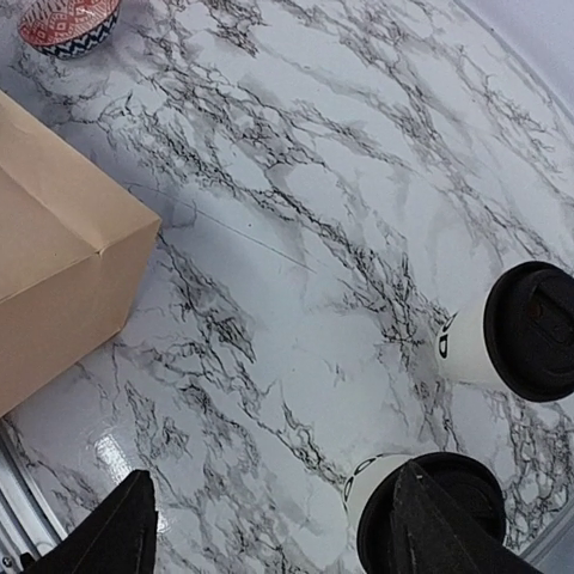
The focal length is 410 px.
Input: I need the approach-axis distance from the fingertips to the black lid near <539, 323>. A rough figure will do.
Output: 11cm in the pointing direction.
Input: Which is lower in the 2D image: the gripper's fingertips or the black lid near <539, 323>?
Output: In the 2D image, the gripper's fingertips appear lower than the black lid near <539, 323>.
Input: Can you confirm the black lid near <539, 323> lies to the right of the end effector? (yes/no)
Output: yes
